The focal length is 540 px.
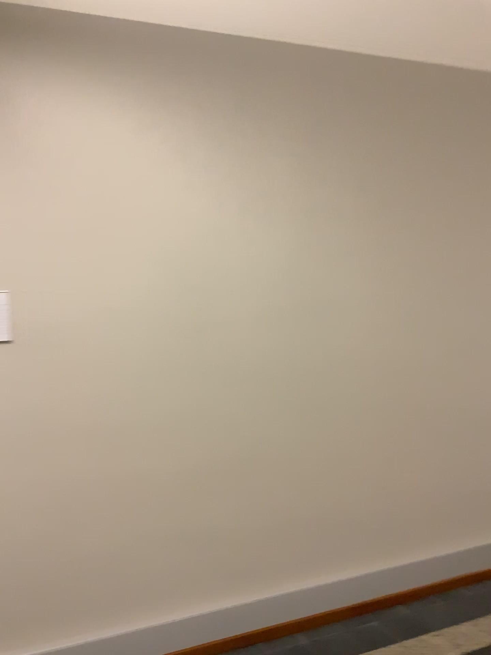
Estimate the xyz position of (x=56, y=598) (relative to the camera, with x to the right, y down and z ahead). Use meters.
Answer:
(-0.82, 1.21, 2.37)

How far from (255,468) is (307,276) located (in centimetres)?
102

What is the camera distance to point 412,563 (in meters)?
3.01

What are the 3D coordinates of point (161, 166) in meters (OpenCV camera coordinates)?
(-0.40, -0.74, 2.60)

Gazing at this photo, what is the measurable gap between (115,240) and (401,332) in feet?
5.41

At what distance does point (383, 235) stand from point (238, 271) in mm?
907

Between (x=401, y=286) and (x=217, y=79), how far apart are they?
149cm

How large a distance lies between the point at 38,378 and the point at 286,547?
4.89 ft

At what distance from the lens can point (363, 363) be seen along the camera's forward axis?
9.75ft

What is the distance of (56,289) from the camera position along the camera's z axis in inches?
94.4

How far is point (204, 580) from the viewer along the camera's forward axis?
8.57 feet

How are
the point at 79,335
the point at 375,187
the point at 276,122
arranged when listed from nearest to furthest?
the point at 79,335 → the point at 276,122 → the point at 375,187

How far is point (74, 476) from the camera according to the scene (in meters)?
2.41

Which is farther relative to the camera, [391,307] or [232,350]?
[391,307]

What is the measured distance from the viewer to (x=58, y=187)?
242 centimetres

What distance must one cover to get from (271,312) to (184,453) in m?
0.82

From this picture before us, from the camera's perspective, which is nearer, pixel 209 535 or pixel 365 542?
pixel 209 535

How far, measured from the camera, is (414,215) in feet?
10.3

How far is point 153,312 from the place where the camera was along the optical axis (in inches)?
101

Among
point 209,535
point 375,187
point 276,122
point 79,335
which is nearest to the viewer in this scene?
point 79,335

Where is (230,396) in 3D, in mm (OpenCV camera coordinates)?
(-70, 377, 2688)

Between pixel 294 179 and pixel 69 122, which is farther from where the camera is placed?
pixel 294 179

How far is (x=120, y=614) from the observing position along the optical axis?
97.0 inches
